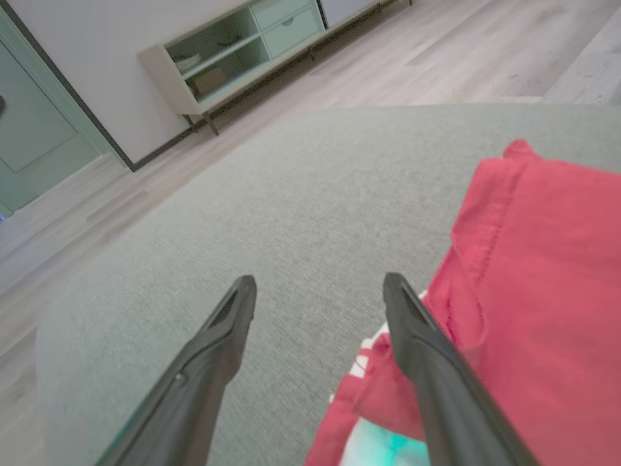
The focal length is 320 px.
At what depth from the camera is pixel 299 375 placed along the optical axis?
162 millimetres

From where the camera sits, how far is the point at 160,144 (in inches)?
87.22

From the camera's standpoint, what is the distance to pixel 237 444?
149mm

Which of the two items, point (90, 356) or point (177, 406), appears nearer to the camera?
point (177, 406)

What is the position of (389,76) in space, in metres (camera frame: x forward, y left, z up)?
(1.652, -0.395, 0.786)

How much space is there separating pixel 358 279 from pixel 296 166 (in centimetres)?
20.5

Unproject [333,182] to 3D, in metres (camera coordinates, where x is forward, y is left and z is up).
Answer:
(0.297, -0.021, 0.046)

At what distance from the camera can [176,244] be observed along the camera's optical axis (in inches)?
13.44

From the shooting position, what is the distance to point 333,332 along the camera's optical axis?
0.172 meters

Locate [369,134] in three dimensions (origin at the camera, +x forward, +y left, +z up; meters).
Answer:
(0.359, -0.065, 0.108)

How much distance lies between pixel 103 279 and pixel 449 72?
4.995 ft

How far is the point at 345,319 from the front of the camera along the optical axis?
0.175 m

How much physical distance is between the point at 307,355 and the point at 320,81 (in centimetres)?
215.3

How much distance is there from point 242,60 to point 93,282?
2.161 m

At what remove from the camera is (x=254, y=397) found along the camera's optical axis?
0.164 metres

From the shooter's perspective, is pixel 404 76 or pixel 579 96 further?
pixel 404 76

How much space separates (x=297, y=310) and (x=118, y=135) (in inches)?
88.41

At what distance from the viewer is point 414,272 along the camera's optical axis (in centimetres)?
17.9

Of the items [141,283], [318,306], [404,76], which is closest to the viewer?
[318,306]

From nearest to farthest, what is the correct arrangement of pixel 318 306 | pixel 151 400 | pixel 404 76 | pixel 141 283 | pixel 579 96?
pixel 151 400
pixel 318 306
pixel 141 283
pixel 579 96
pixel 404 76

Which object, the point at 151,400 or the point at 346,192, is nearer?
the point at 151,400

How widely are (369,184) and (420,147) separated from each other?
0.064 meters

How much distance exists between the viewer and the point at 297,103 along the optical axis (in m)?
1.895
